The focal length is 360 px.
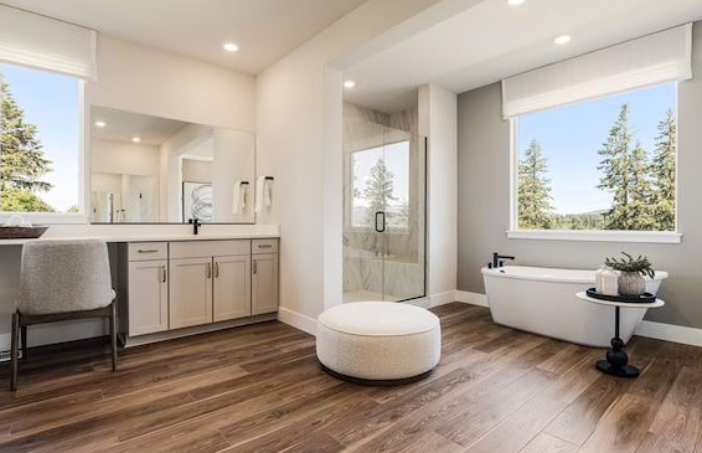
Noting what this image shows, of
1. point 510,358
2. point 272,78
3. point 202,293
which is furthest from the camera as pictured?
point 272,78

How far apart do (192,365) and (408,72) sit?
3524 millimetres

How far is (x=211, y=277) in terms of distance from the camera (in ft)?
10.9

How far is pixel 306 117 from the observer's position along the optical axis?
11.1ft

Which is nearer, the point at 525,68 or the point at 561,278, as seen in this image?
the point at 561,278

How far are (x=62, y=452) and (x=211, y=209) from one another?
256 centimetres

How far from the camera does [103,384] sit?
2.27m

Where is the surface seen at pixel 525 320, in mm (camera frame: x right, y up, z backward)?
(1616, -872, -3399)

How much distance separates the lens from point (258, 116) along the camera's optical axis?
410 cm

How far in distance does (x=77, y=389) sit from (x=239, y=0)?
285 centimetres

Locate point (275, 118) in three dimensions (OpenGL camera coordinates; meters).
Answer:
(-0.79, 1.14, -3.82)

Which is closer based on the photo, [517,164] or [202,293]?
[202,293]

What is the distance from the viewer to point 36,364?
2586mm

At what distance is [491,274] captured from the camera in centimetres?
365

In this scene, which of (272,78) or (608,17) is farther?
(272,78)

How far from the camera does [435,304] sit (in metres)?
4.47

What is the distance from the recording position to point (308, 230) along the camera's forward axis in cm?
340

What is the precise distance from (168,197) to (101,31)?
1528 millimetres

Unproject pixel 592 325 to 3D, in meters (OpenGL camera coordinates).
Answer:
(1.97, -0.81, -2.99)

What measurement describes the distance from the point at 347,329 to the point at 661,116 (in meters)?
3.46

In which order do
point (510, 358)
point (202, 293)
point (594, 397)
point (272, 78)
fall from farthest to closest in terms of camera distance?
point (272, 78) → point (202, 293) → point (510, 358) → point (594, 397)

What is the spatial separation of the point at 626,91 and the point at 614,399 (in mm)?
2809

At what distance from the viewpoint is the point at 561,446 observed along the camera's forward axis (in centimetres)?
167
